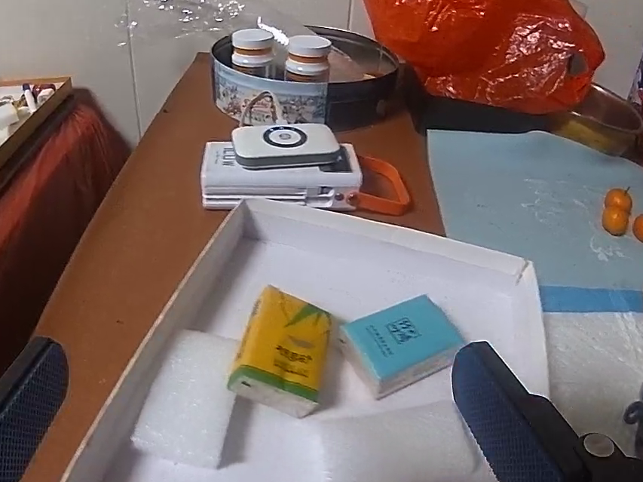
Ignoring how they appear in the image, which is smaller: the orange plastic bag seen at (483, 29) or the blue tissue pack seen at (400, 344)? Answer in JSON.
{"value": "blue tissue pack"}
In the wrist camera image, does the blue tissue pack seen at (400, 344) need to be moved right or left to be at the shallow white box seen at (528, 290)? Answer in JSON.
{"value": "right"}
In this wrist-camera image, is the orange plastic bag seen at (483, 29) farther from the camera than the blue tissue pack seen at (400, 344) or closer to it? Answer in JSON.
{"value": "farther"}
Relative to where the orange plastic bag seen at (483, 29) is, is the yellow tissue pack seen at (281, 350) farther from the lens or closer to it? Answer in JSON.
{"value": "closer"}
For a robot that picked up the yellow tissue pack seen at (281, 350), which way would it carry it to reach the orange plastic bag seen at (483, 29), left or right in the frame? Answer in JSON.
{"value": "right"}
